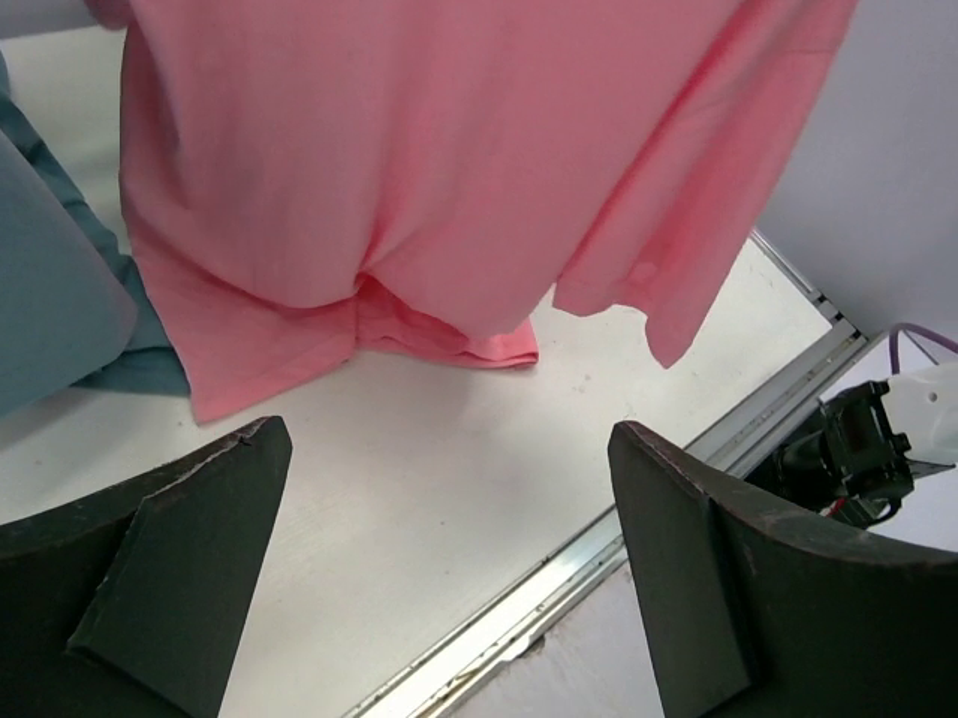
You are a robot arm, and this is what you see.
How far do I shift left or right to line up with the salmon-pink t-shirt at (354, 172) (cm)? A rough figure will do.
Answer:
7 centimeters to the left, roughly.
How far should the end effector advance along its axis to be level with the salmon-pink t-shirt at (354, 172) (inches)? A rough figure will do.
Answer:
The salmon-pink t-shirt at (354, 172): 9 inches.
